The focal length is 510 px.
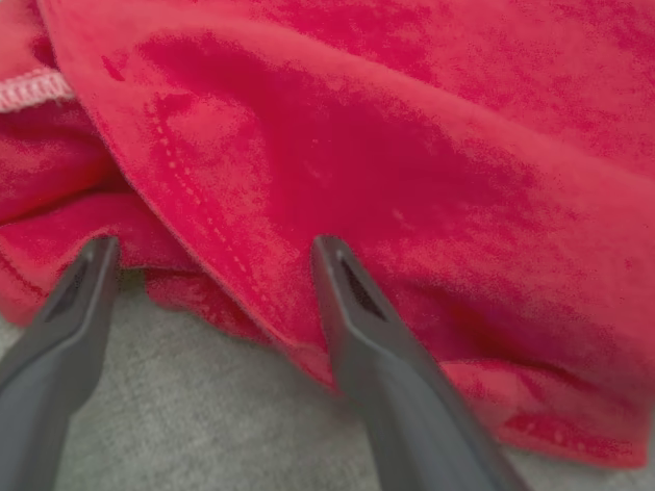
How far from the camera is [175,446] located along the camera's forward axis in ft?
0.31

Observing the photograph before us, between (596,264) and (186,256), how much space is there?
0.08m

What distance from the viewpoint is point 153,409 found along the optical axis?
0.323ft

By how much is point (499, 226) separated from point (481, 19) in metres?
0.07

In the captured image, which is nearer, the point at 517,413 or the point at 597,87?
the point at 517,413

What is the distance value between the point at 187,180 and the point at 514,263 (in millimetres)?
68

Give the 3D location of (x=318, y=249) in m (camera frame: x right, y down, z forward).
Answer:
(-0.002, 0.001, 0.102)

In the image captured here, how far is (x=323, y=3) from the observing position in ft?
0.47

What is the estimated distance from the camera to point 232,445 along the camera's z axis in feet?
0.32

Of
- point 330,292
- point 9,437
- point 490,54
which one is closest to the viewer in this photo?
point 9,437

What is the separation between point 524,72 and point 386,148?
0.173 feet

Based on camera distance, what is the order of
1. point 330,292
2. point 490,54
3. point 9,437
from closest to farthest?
point 9,437 → point 330,292 → point 490,54

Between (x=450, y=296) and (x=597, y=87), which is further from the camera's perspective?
(x=597, y=87)

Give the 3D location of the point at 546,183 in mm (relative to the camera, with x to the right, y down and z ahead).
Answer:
(41, -12, 103)

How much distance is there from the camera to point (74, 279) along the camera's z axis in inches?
3.38

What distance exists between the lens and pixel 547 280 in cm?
10.2

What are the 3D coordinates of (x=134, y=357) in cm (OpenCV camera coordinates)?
(-4.2, 2.5, 10.4)

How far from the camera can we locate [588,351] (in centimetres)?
10.3

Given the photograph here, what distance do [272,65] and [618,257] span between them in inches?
3.04

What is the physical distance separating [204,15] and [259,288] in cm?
7.6

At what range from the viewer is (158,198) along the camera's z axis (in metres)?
0.10

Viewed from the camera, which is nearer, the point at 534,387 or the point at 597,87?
the point at 534,387

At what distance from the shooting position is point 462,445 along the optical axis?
0.221 feet
